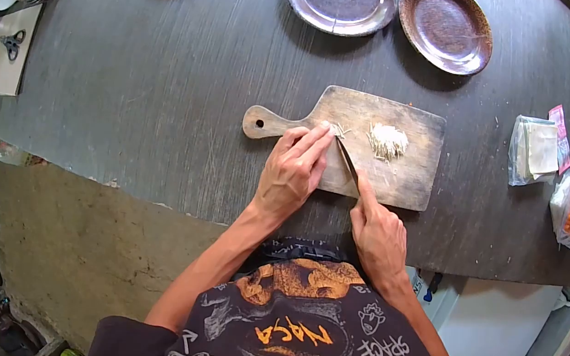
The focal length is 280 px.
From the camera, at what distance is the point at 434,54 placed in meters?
0.384

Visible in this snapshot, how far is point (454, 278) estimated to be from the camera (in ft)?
1.963

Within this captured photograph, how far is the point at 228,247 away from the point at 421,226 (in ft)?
1.062

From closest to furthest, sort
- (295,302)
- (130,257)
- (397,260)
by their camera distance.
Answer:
(295,302) → (397,260) → (130,257)

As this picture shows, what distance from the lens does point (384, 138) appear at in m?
0.408

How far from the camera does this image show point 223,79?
424 mm

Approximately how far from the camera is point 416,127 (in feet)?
1.348

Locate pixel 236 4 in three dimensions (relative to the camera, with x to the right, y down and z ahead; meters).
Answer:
(-0.081, -0.294, 0.406)

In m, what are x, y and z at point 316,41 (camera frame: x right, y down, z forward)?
(0.052, -0.218, 0.410)

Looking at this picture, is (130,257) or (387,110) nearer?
(387,110)

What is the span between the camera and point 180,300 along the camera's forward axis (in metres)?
0.350

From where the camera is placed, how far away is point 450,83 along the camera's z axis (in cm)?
40.7

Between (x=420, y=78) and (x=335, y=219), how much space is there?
27.6 cm

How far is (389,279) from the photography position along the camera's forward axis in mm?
354

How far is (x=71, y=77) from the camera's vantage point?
1.419 ft

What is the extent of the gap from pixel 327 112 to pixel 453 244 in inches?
13.29

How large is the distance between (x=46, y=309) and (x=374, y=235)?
2833 millimetres

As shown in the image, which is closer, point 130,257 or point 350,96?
point 350,96

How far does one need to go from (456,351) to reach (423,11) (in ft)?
2.736

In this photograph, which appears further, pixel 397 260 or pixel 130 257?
pixel 130 257

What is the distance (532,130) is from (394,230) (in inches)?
14.62

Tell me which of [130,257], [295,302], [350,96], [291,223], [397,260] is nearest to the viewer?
[295,302]

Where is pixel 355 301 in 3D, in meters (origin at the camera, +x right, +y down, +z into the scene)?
(0.083, 0.143, 0.297)
